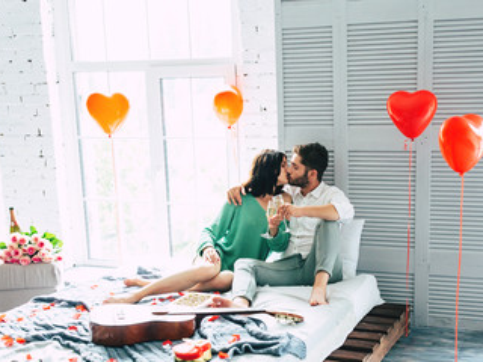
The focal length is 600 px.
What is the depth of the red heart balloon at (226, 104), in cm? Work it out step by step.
Edge pixels: (231, 86), (231, 128)
Actual span ≈ 26.6 cm
Apparent span = 128 - 86 = 42 px
Depth = focal length × actual span / apparent span = 600 × 26.6 / 42 = 380.0 cm
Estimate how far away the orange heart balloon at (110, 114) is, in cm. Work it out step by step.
Edge pixels: (85, 107), (130, 107)
Actual span ≈ 29.8 cm
Apparent span = 130 - 85 = 45 px
Depth = focal length × actual span / apparent span = 600 × 29.8 / 45 = 397.3 cm
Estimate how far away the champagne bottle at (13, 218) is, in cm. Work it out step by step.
Edge pixels: (12, 206), (15, 233)
Actual span ≈ 17.7 cm
Apparent span = √((15 - 12)² + (233 - 206)²) = 27 px
Depth = focal length × actual span / apparent span = 600 × 17.7 / 27 = 393.3 cm
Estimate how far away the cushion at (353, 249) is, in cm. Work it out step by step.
Edge pixels: (354, 219), (345, 280)
Actual span ≈ 36.5 cm
Apparent span = √((354 - 345)² + (280 - 219)²) = 62 px
Depth = focal length × actual span / apparent span = 600 × 36.5 / 62 = 353.2 cm
